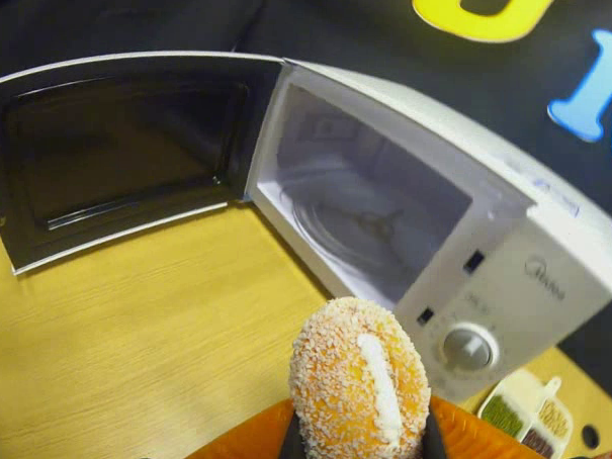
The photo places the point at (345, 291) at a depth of 13.4 inches.
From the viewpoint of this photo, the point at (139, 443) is 7.2 inches away.
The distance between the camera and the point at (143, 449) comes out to 7.1 inches.
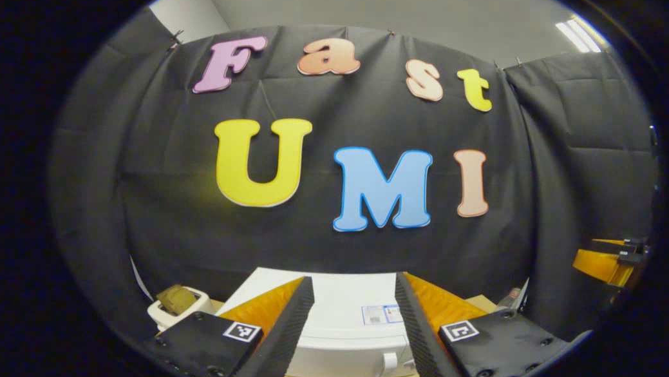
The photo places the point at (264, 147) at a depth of 25.8 inches.
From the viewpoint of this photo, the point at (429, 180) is 27.5 inches away.
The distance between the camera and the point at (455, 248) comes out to 26.8 inches.
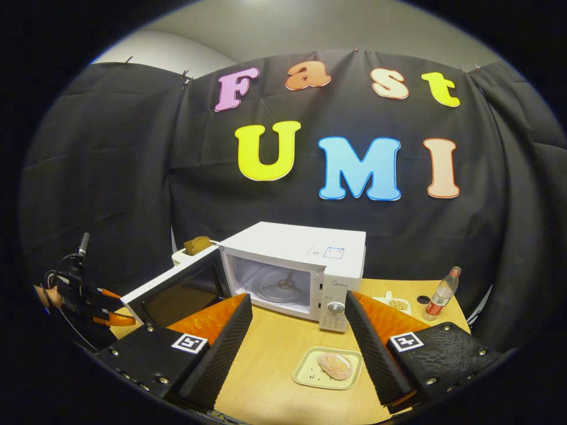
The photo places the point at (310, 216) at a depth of 31.4 inches.
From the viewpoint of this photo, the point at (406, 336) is 2.3 inches away.
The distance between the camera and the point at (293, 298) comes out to 20.7 inches.
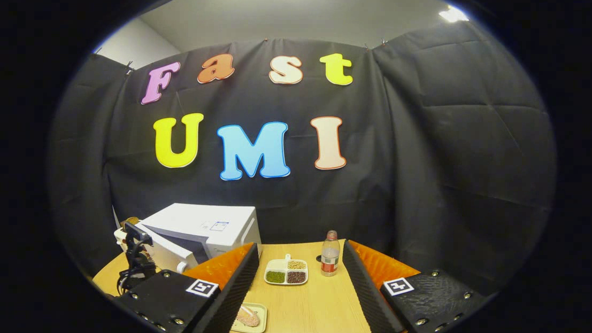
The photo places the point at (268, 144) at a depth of 31.6 inches.
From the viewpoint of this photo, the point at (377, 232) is 31.9 inches away.
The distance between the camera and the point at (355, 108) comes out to 32.6 inches.
